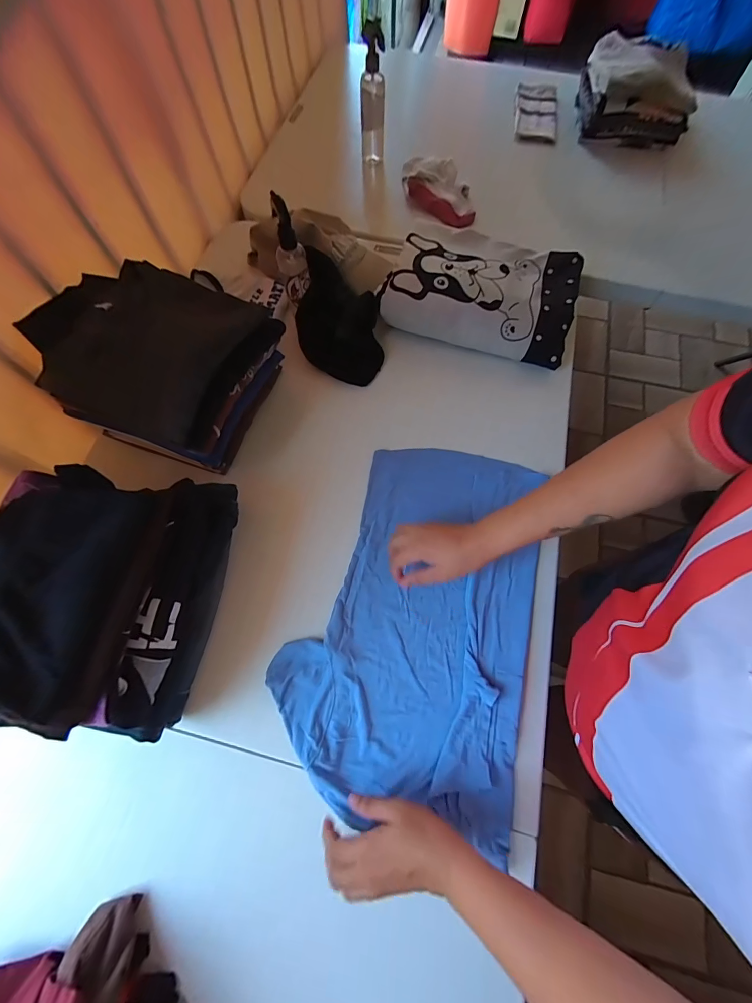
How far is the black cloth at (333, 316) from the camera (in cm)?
64.5
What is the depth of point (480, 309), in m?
0.61
